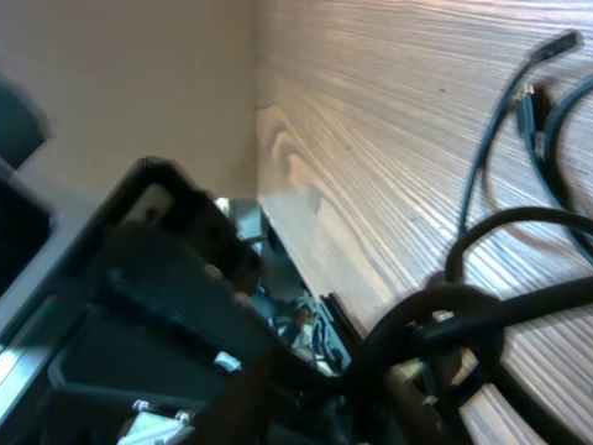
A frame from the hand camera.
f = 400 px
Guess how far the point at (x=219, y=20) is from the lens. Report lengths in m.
0.680 meters.

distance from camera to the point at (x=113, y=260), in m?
0.117 meters.

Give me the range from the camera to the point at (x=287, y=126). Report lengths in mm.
619 millimeters.

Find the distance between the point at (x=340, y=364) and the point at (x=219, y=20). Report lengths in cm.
57.9 centimeters.

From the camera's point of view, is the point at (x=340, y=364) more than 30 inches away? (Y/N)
N.

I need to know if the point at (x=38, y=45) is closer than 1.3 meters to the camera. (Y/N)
Y.

